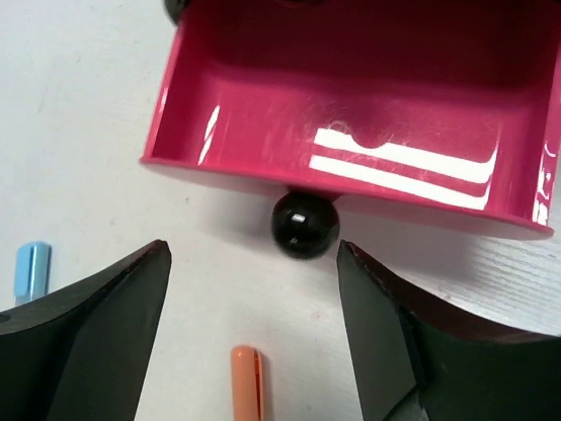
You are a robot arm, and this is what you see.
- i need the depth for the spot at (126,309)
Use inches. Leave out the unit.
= 4.2
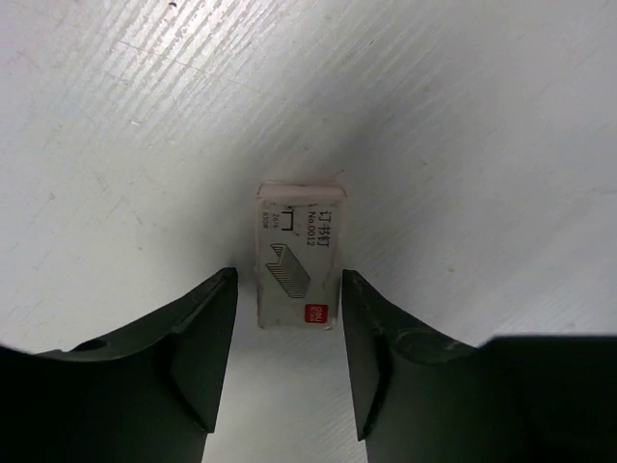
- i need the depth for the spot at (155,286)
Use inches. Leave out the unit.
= 6.0
